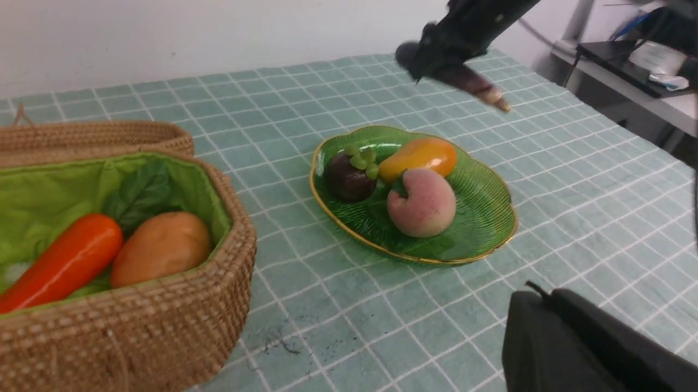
From where the camera sits, does the spot at pixel (x=254, y=355) lie nearer than the spot at pixel (x=286, y=46)? Write 1 for yes and 0 for no.
1
How far does the camera sit from the spot at pixel (x=128, y=228)?
That's 40.2 centimetres.
Could you check which is nearer to the camera, the spot at pixel (x=98, y=87) or the spot at pixel (x=521, y=136)?
The spot at pixel (x=98, y=87), I think.
What's the depth of the spot at pixel (x=400, y=112) in this frame?
Estimated at 73.5 centimetres.
Q: distance between the spot at pixel (x=521, y=136) and the spot at pixel (x=42, y=364)?
approx 67.1 centimetres
How far back from the lens is the spot at pixel (x=42, y=364)?
27.7 centimetres from the camera.
